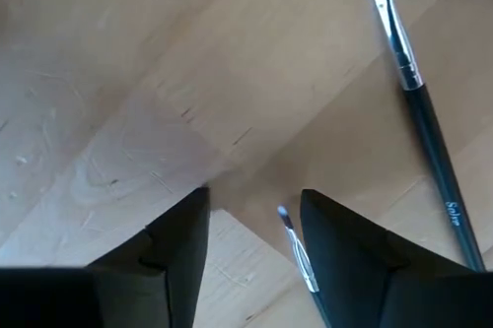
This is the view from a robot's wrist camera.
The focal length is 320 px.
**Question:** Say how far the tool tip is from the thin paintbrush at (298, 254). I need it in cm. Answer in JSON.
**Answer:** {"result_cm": 2.8}

